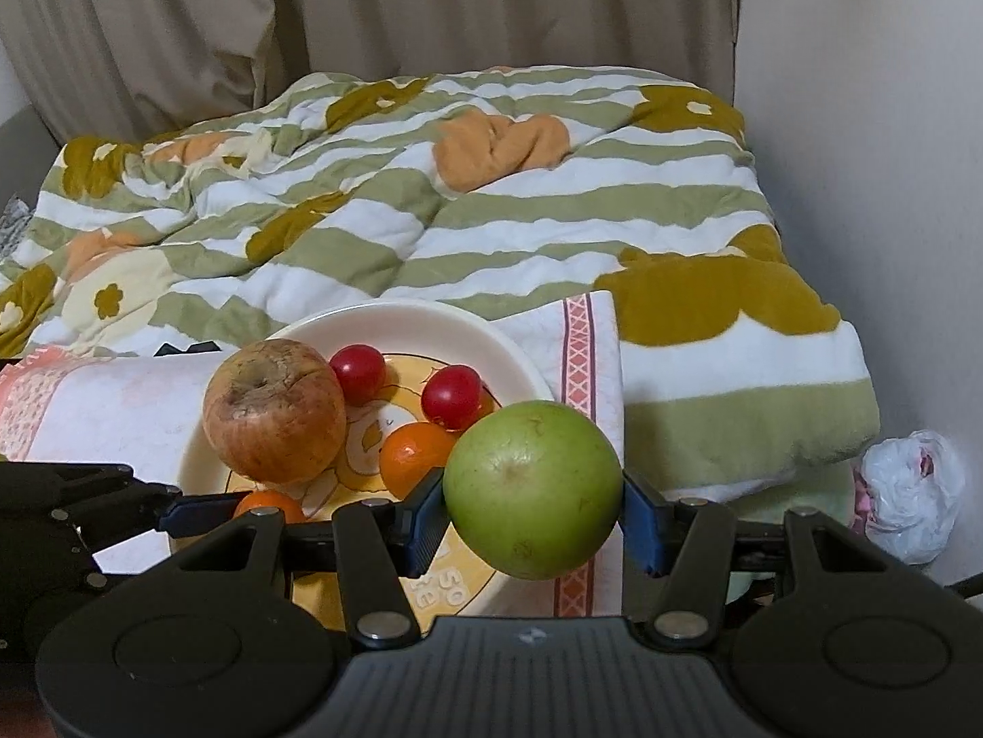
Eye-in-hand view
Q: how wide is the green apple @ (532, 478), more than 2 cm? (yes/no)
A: Yes.
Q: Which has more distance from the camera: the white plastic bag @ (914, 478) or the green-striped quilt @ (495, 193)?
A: green-striped quilt
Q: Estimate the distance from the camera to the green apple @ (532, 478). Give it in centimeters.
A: 11.5
